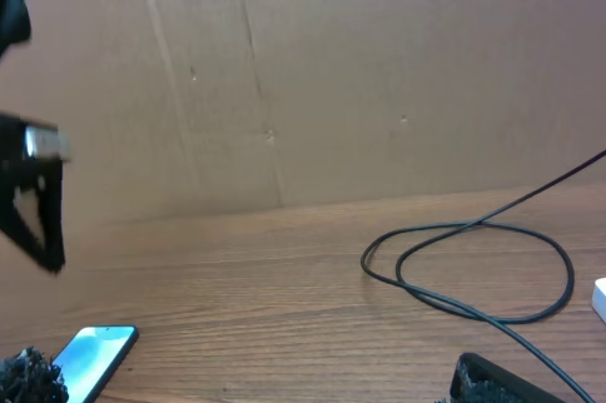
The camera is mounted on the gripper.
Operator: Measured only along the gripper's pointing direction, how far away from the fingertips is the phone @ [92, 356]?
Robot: 24 cm more.
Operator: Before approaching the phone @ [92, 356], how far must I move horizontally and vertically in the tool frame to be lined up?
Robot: Move the gripper 16 cm left and 21 cm down.
